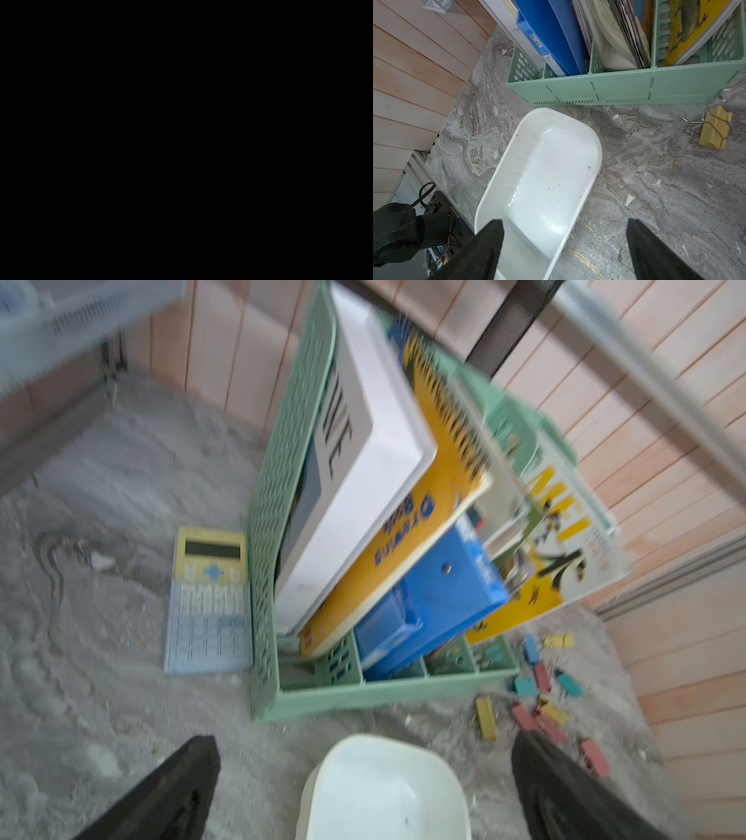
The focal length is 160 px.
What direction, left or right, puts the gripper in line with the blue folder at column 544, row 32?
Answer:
Left.
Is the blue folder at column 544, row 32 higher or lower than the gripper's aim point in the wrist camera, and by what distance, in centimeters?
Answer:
11.1 centimetres up.
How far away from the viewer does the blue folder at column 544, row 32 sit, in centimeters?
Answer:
About 19.4 centimetres.
